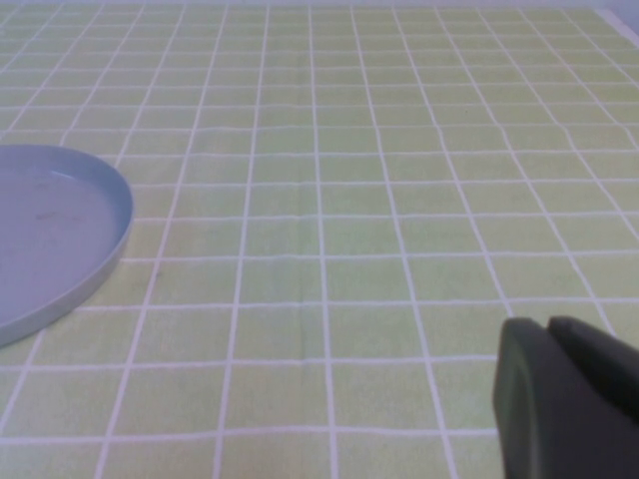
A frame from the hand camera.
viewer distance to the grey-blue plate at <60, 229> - 39 cm
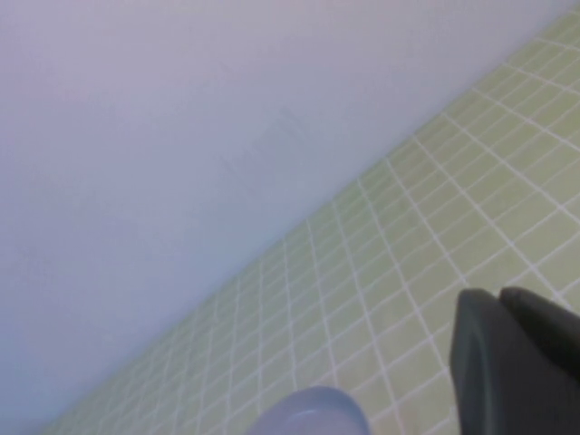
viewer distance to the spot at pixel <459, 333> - 12 cm
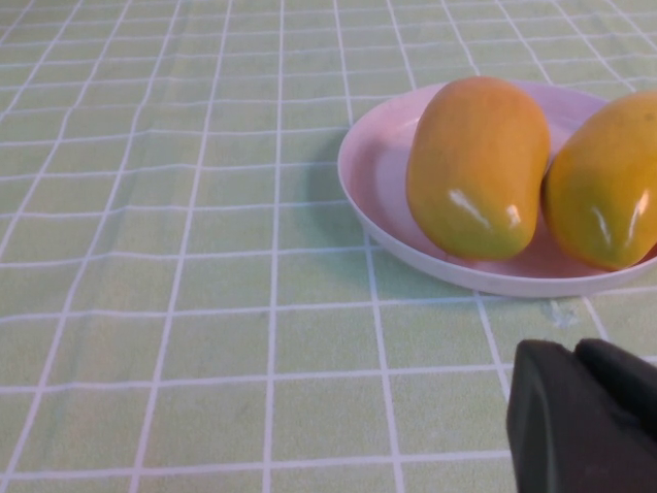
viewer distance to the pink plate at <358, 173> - 36 cm
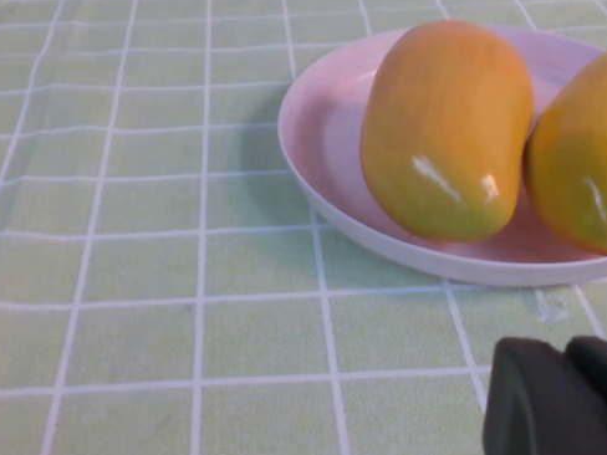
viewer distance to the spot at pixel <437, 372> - 26 cm
